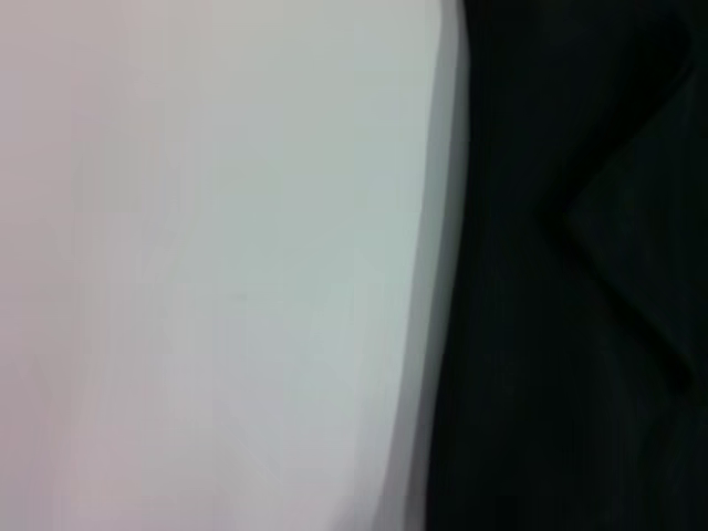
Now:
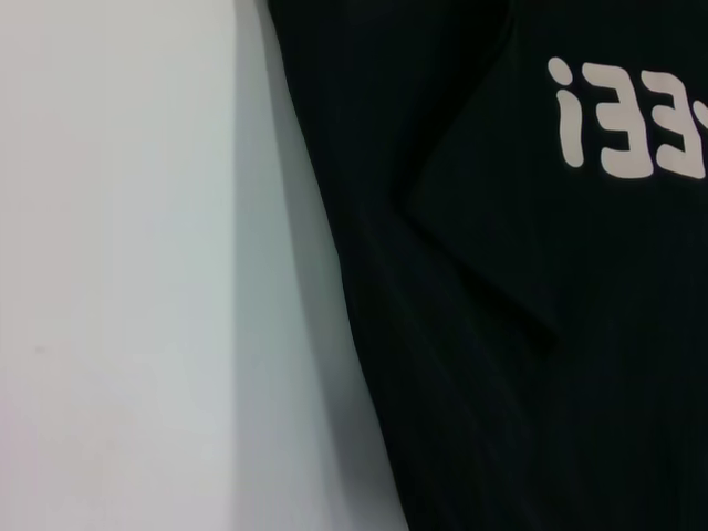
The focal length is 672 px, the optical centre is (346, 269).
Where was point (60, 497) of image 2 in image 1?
[231, 430]
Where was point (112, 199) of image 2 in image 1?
[309, 169]
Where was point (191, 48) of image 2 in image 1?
[394, 40]
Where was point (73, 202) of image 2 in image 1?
[277, 166]
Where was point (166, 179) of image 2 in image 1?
[356, 158]
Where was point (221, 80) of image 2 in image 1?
[415, 74]
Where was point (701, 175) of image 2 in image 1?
out of view
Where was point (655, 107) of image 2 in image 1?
out of view
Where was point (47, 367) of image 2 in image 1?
[236, 311]
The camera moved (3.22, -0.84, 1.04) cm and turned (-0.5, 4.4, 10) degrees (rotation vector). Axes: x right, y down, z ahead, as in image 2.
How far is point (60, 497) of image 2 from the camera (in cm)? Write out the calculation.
In image 1: (231, 430)
Lens distortion: small
With the camera's turn undone = (231, 430) rotated by (0.5, -4.4, -10) degrees = (207, 448)
Disparity in x = 207 - 60 = 147 px
Pixels from centre = 207 - 346 = -139 px
Depth = (focal length * move right - pixels from centre * move ahead) / disparity = (672 * 3.22 - (-139) * 1.04) / 147 = (2163.84 - (-144.56)) / 147 = 2308.4 / 147 = 15.7 cm
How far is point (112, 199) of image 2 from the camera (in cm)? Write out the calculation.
In image 1: (309, 169)
Lens distortion: small
With the camera's turn undone = (309, 169) rotated by (0.5, -4.4, -10) degrees = (240, 175)
Disparity in x = 240 - 112 = 128 px
Pixels from centre = 240 - 346 = -106 px
Depth = (focal length * move right - pixels from centre * move ahead) / disparity = (672 * 3.22 - (-106) * 1.04) / 128 = (2163.84 - (-110.24)) / 128 = 2274.08 / 128 = 17.8 cm
